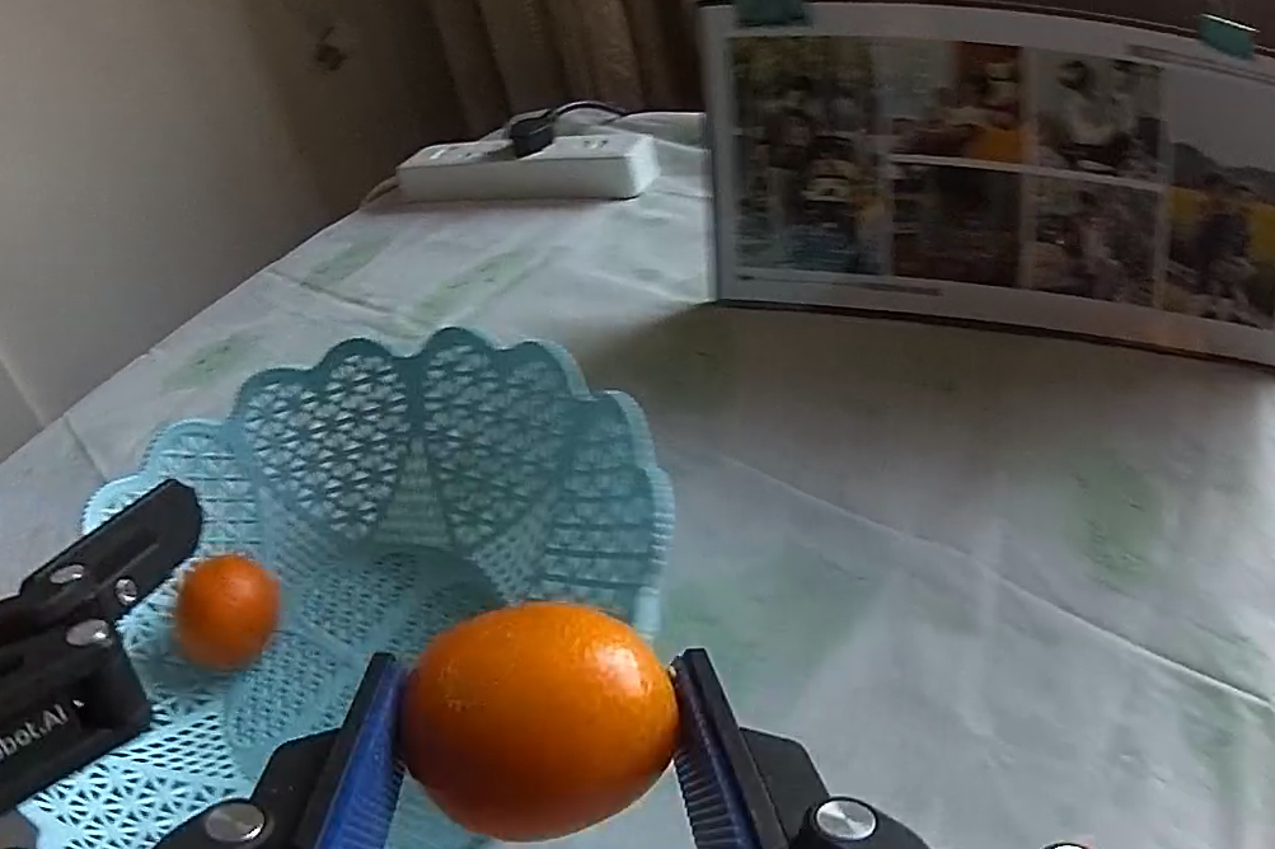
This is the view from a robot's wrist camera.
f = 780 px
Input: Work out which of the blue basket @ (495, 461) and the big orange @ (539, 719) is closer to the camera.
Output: big orange
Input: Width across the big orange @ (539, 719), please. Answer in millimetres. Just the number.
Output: 39
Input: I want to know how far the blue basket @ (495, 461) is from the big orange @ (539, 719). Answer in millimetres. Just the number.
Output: 176
